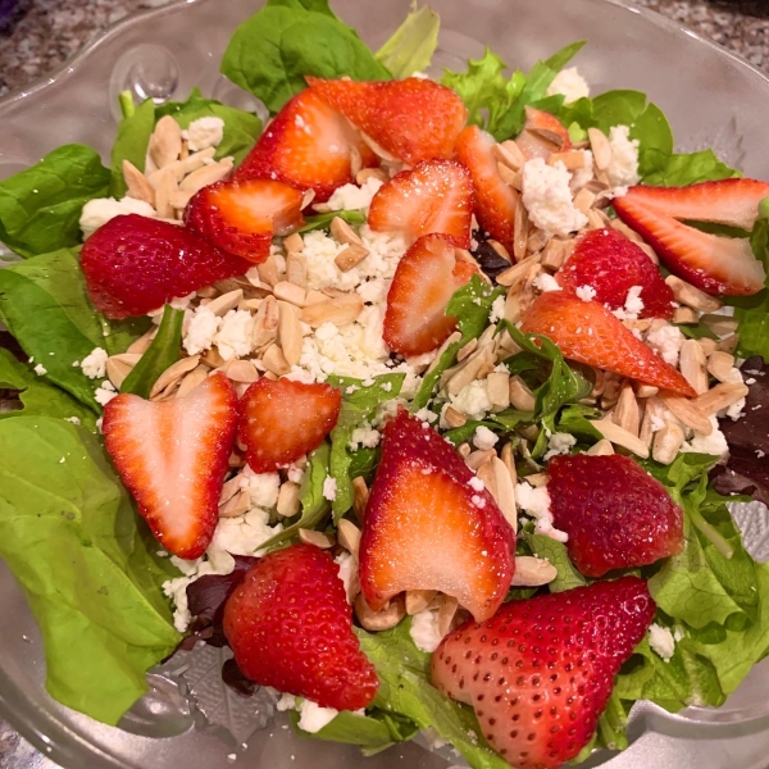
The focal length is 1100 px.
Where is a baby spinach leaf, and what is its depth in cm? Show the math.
Location: (295, 53)
Endpoints: (224, 55), (369, 50)
Apparent size = sqrt((369 - 224)^2 + (55 - 50)^2) = 145 px
Actual size ≈ 3.5 cm
Depth = focal length * actual size / apparent size = 1100 * 3.5 / 145 = 26.6 cm
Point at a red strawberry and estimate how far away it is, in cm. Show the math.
Location: (433, 524)
Endpoints: (387, 424), (479, 619)
Apparent size = sqrt((479 - 387)^2 + (619 - 424)^2) = 216 px
Actual size ≈ 4.1 cm
Depth = focal length * actual size / apparent size = 1100 * 4.1 / 216 = 20.9 cm
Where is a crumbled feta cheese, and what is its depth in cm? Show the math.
Location: (550, 198)
Endpoints: (532, 160), (568, 233)
Apparent size = sqrt((568 - 532)^2 + (233 - 160)^2) = 81 px
Actual size ≈ 1.7 cm
Depth = focal length * actual size / apparent size = 1100 * 1.7 / 81 = 23.1 cm
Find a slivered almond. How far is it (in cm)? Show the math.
Location: (333, 310)
Endpoints: (300, 318), (362, 304)
Apparent size = sqrt((362 - 300)^2 + (318 - 304)^2) = 64 px
Actual size ≈ 1.3 cm
Depth = focal length * actual size / apparent size = 1100 * 1.3 / 64 = 22.3 cm
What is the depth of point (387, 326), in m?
0.23
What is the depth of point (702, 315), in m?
0.25
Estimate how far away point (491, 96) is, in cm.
27.2
